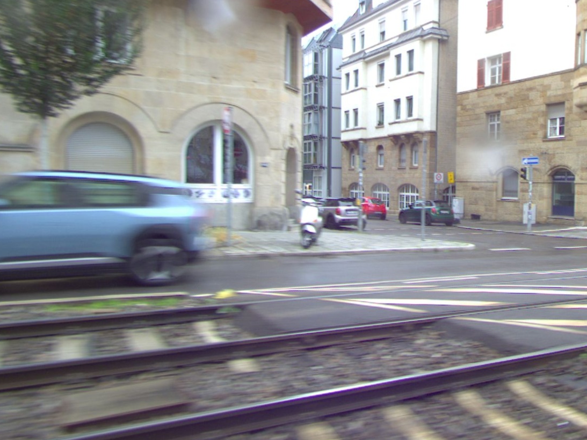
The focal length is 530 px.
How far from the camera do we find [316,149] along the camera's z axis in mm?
52568

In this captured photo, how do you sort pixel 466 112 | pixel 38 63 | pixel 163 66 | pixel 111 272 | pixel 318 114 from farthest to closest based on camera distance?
pixel 318 114
pixel 466 112
pixel 163 66
pixel 38 63
pixel 111 272

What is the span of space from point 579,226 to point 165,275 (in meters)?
20.0

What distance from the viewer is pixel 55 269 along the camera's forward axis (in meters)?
7.55

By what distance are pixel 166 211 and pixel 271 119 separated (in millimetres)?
8938

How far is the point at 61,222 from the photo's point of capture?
757cm

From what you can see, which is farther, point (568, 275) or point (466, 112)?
point (466, 112)

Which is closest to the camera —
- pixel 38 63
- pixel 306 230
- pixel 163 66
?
pixel 38 63

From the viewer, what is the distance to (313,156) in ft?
179

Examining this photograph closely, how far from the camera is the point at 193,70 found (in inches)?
611

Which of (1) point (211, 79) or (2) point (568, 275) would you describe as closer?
(2) point (568, 275)

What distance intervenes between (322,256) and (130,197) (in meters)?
4.39

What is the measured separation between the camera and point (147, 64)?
15080mm

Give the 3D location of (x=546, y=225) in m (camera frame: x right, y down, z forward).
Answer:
(11.67, 0.25, 22.97)

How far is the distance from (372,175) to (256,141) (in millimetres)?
27717

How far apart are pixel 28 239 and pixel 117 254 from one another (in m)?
1.05

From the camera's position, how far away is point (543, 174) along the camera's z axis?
85.9 feet

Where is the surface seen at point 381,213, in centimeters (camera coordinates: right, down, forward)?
(601, -43, 3563)

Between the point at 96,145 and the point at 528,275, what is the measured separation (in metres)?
11.8

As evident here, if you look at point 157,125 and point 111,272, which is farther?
point 157,125

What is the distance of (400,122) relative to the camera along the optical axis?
125ft

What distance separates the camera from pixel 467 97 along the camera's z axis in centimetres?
3168

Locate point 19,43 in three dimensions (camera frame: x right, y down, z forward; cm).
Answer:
(-476, -303, 1026)
